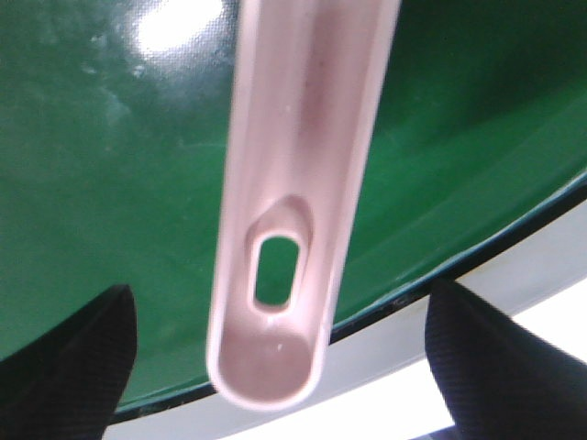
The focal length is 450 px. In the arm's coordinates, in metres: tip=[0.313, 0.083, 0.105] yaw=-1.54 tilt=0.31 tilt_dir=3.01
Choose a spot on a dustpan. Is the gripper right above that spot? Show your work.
Dustpan: at (293, 137)
Spot straight below the gripper: (283, 297)
Offset right in the picture ~ 0.001 m
Offset up in the picture ~ 0.028 m
Picture right, in the arm's axes = (cos(yaw), sin(yaw)) = (cos(-1.54), sin(-1.54)) = (0.031, -1.000)
Picture up, in the arm's axes = (-sin(yaw), cos(yaw)) = (1.000, 0.031)
Move = offset right * picture right + offset up * picture up = 0.001 * (0.031, -1.000) + 0.028 * (1.000, 0.031) = (0.028, 0.000) m
Goal = tip + move = (0.313, 0.083) + (0.028, 0.000) = (0.341, 0.083) m
Distance to move = sqrt(0.028**2 + 0.000**2) = 0.028 m
Lined up (within 0.02 m)? 0.028 >= 0.02, so no
